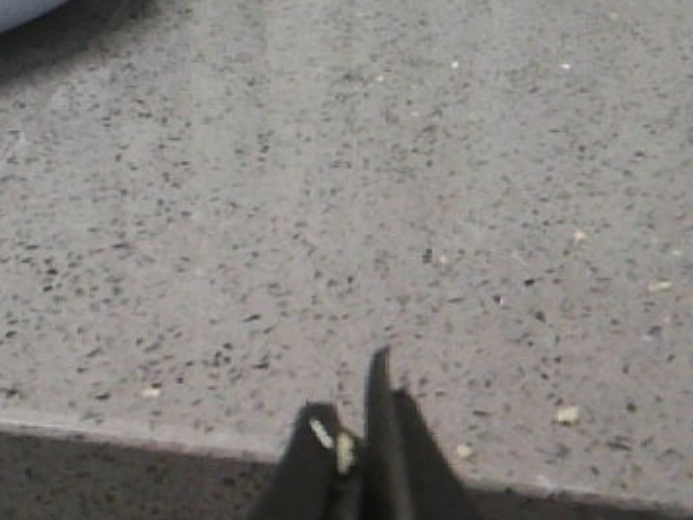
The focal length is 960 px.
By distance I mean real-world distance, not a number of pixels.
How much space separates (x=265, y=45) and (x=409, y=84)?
0.051 meters

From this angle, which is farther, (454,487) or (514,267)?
(514,267)

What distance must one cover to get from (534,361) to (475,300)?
20 mm

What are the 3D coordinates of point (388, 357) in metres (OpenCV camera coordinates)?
(0.008, 0.019, 0.189)

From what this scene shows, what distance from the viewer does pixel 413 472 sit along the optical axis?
0.309 feet

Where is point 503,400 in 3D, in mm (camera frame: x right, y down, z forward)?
(30, 27, 186)

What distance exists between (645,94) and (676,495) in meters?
0.147

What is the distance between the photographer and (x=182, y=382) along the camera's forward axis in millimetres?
187

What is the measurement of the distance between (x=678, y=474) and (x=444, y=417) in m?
0.042

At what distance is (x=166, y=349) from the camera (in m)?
0.193

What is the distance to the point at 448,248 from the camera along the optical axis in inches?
8.74

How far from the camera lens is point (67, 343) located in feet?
0.637

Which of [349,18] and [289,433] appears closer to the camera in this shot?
[289,433]

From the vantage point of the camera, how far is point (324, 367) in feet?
0.626

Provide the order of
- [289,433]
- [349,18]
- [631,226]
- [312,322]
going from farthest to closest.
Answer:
[349,18] → [631,226] → [312,322] → [289,433]

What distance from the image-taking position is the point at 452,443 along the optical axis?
0.580 feet

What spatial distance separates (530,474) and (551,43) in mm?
176

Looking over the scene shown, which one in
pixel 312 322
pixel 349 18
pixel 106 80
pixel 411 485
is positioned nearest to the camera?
pixel 411 485

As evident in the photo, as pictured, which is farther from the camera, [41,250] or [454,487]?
[41,250]

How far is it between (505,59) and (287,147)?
85mm

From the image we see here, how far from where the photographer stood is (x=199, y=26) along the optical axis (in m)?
0.311

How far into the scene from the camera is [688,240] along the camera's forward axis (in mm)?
226

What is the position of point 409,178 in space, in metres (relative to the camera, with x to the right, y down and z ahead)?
(0.016, -0.021, 0.244)
